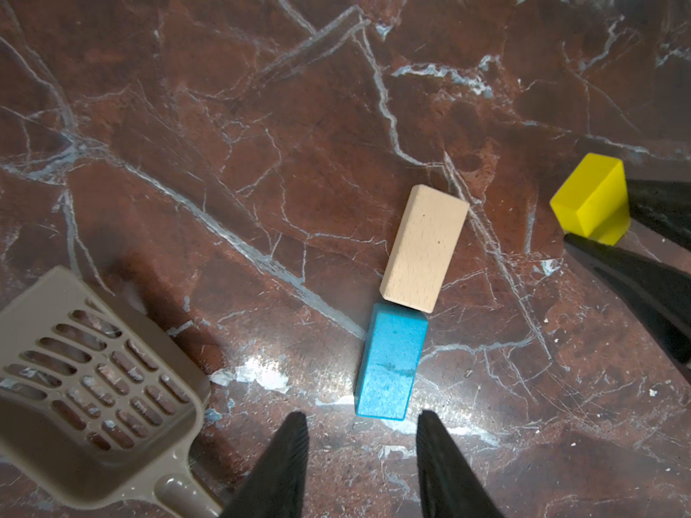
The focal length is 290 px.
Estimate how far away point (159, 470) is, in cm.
15.0
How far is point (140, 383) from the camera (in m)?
0.163
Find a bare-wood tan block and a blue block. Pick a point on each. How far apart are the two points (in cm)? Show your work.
Bare-wood tan block: pixel (435, 211), depth ≈ 15.2 cm
Blue block: pixel (397, 324), depth ≈ 15.9 cm
Offset in the image plane ≈ 5.9 cm
Depth offset = 15.9 - 15.2 = 0.7 cm
Distance = √(offset in the image plane² + depth offset²) = √(5.9² + 0.7²) = 5.9 cm
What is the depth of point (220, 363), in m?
0.168
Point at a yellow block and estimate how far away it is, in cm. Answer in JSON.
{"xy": [589, 204], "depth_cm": 11.9}
